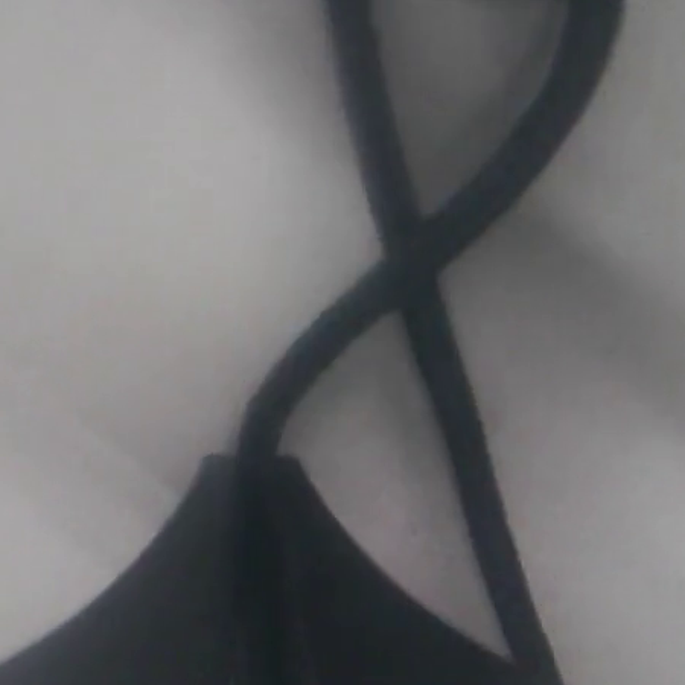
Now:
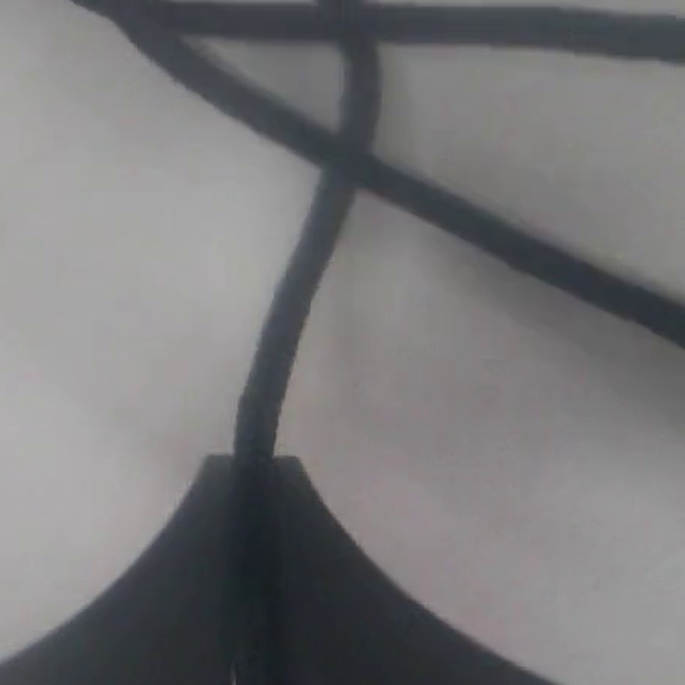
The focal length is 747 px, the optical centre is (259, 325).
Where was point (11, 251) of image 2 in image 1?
[175, 167]
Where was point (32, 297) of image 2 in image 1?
[206, 236]
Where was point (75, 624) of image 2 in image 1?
on the gripper
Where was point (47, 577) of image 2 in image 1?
hidden
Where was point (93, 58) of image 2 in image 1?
out of view
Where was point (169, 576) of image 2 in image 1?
on the gripper
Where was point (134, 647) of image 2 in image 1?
on the gripper
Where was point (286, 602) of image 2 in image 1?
on the gripper
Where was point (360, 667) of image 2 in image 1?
on the gripper
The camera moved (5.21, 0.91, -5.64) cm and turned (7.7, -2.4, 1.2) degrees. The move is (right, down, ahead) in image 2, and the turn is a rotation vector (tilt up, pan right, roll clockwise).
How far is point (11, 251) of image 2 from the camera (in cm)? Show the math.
Match in image 1: (175, 167)
Lens distortion: small
Corrected for the turn = (175, 167) rotated by (-7.7, 2.4, -1.2) degrees = (206, 271)
Disparity in x = 206 - 11 = 195 px
Pixels from centre = 206 - 259 = -53 px
Depth = (focal length * move right - pixels from centre * move ahead) / disparity = (747 * 5.21 - (-53) * (-5.64)) / 195 = (3891.87 - 298.92) / 195 = 3592.95 / 195 = 18.4 cm
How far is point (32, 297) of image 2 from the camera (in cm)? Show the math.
Match in image 1: (206, 236)
Lens distortion: small
Corrected for the turn = (206, 236) rotated by (-7.7, 2.4, -1.2) degrees = (237, 338)
Disparity in x = 237 - 32 = 205 px
Pixels from centre = 237 - 259 = -22 px
Depth = (focal length * move right - pixels from centre * move ahead) / disparity = (747 * 5.21 - (-22) * (-5.64)) / 205 = (3891.87 - 124.08) / 205 = 3767.79 / 205 = 18.4 cm
